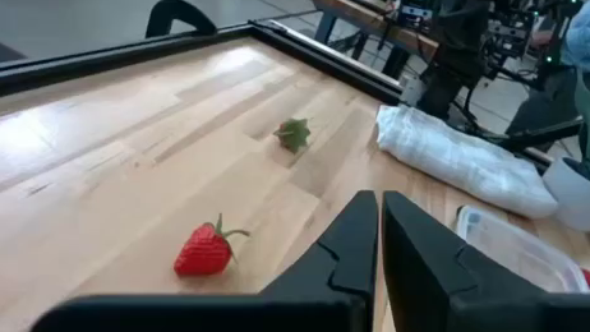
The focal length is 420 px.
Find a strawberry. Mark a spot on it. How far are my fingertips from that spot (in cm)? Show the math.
Where the fingertips would meet: at (386, 213), depth ≈ 11.0 cm
Strawberry: at (204, 257), depth ≈ 27.1 cm
Ahead = object depth − fingertip depth = 27.1 − 11.0 = 16.1 cm
Right of the fingertips ≈ -10.4 cm
Down from the fingertips ≈ 5.8 cm
Distance = √(ahead² + right² + down²) = √(16.1² + (-10.4)² + 5.8²) = 20.0 cm
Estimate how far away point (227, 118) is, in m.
0.477
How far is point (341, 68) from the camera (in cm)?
77.1
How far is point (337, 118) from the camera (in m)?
0.608
